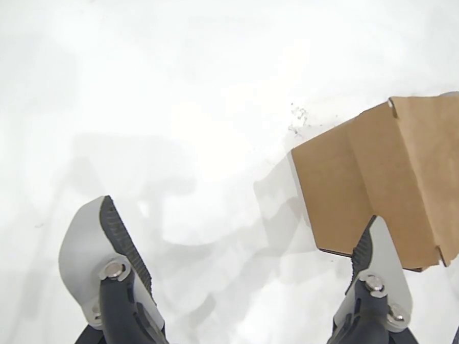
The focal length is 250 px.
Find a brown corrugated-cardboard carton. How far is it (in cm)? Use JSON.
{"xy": [404, 162], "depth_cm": 11.2}
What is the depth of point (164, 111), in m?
0.155
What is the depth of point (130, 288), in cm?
7.2
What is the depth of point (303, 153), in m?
0.174
